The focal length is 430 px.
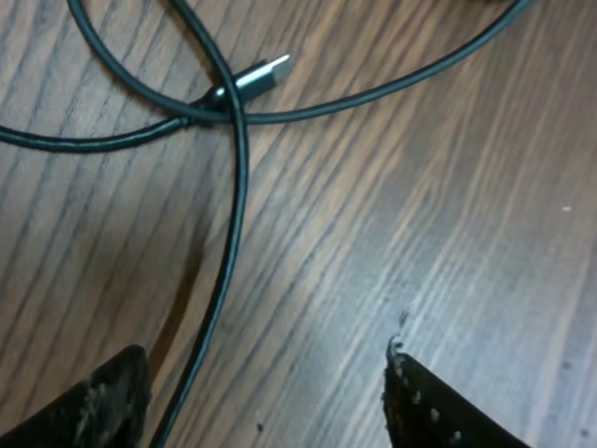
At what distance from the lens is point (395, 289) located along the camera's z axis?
180mm

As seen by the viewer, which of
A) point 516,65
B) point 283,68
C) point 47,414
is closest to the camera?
point 47,414

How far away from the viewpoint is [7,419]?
0.456 ft

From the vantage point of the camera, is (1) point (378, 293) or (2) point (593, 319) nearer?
(1) point (378, 293)

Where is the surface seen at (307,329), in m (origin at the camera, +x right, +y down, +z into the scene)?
(0.003, 0.041, 0.170)

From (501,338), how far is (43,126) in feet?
0.666

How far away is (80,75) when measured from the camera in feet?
0.464

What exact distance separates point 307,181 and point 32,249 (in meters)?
0.100

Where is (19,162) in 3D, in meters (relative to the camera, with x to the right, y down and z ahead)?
(-0.093, -0.020, 0.137)

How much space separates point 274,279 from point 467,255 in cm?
8.6

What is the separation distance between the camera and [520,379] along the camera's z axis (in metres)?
0.201

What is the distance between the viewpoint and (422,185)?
182 mm

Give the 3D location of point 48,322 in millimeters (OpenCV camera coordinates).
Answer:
(-85, 34, 142)

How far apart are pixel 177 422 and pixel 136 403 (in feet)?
0.266

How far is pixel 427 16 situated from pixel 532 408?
0.591 ft

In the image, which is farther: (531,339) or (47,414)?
(531,339)

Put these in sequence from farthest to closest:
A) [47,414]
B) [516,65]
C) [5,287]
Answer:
[516,65] → [5,287] → [47,414]

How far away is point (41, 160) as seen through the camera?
0.456ft

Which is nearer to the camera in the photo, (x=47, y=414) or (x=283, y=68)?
(x=47, y=414)

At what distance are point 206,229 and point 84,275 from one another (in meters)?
0.045

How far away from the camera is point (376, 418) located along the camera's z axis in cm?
18.0

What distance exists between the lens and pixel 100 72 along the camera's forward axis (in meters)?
0.143

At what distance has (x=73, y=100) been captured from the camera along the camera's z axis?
0.141m
